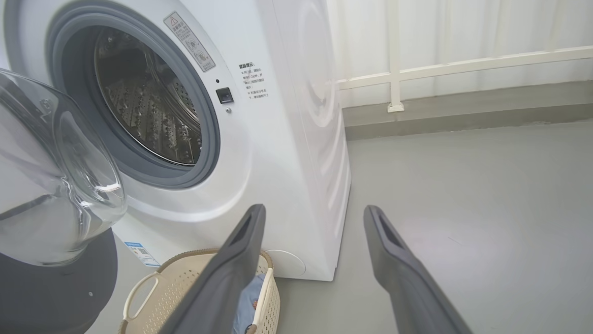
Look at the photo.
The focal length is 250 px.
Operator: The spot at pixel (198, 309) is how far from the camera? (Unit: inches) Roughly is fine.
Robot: The camera is 2 inches from the spot at pixel (198, 309).
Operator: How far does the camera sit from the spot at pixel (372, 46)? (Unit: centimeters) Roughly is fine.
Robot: I'd say 104 centimeters.
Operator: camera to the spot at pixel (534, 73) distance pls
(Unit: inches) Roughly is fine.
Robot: Looks like 39 inches.
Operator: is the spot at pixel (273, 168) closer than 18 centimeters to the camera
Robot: nope
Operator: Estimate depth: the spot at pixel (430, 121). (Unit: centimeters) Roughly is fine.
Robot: Estimated at 100 centimeters.
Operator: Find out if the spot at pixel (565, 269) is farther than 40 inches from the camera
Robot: nope
